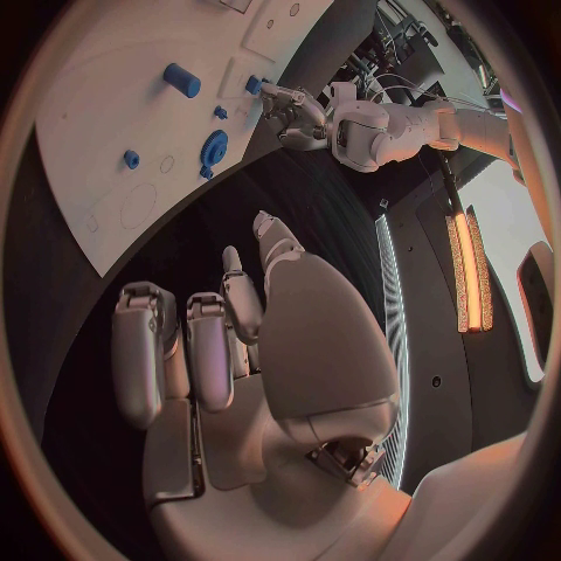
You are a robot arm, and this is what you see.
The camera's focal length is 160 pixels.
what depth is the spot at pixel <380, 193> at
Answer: 2.050m
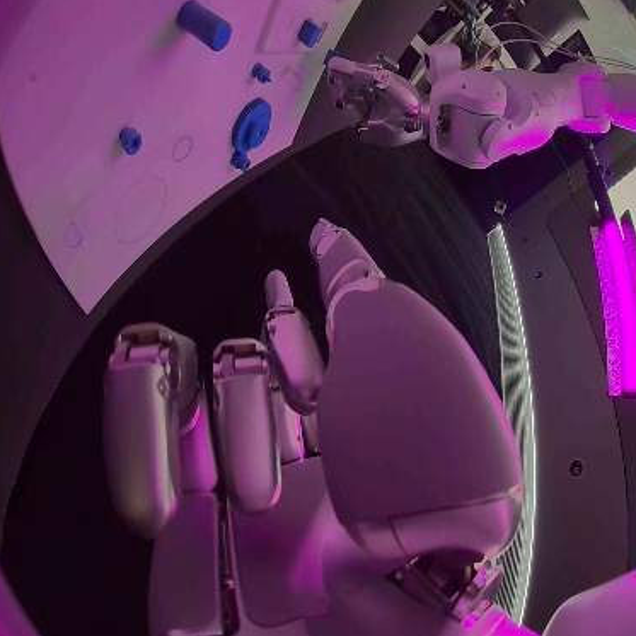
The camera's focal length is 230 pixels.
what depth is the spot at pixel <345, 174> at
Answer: 0.933m
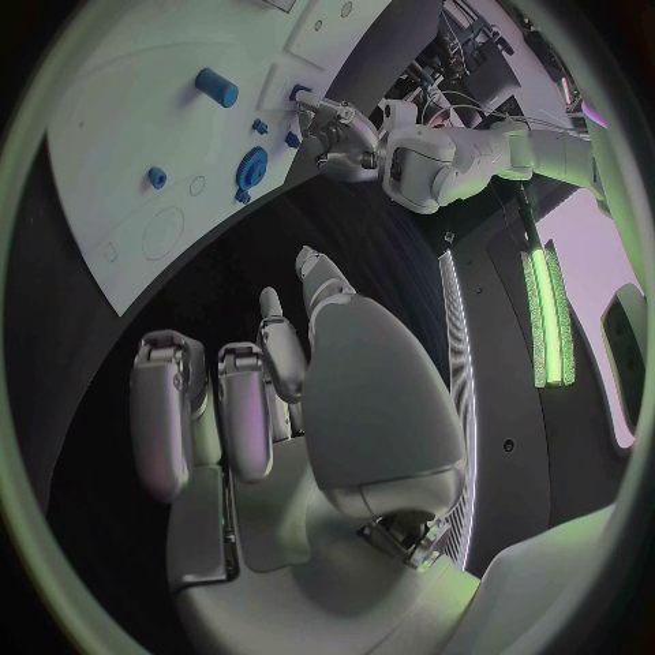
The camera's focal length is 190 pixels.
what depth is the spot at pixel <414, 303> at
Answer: 1.298m
